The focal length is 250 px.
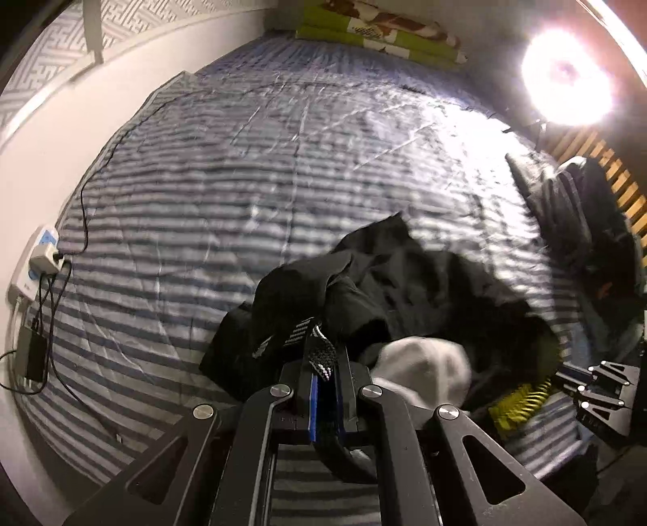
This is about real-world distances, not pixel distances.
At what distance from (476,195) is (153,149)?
1.919 feet

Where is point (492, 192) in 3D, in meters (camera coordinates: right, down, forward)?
(0.323, -0.163, 0.381)

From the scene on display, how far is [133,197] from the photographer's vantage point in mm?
284

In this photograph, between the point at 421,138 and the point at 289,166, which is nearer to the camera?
the point at 289,166

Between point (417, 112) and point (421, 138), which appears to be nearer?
point (421, 138)

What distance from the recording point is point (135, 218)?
0.881 ft

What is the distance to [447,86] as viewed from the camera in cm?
70.1

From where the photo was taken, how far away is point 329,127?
39.5 cm

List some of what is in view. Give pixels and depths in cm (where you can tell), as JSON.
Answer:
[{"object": "bed", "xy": [242, 170], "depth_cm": 32.2}, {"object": "power strip", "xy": [25, 286]}, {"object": "black pants", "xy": [387, 278]}]

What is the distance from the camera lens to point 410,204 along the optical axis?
0.328 meters

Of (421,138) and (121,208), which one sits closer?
(121,208)

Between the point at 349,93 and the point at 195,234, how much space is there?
0.500m

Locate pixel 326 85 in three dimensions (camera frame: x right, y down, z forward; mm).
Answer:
(7, -486, 499)

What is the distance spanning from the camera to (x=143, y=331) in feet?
0.692

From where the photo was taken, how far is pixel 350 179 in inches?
13.20

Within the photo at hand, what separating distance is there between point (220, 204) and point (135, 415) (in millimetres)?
267

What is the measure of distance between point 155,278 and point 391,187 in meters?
0.332

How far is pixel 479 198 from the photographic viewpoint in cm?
36.4
